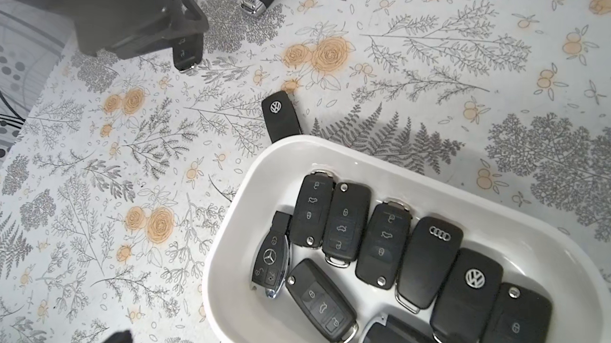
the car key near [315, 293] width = 34 mm.
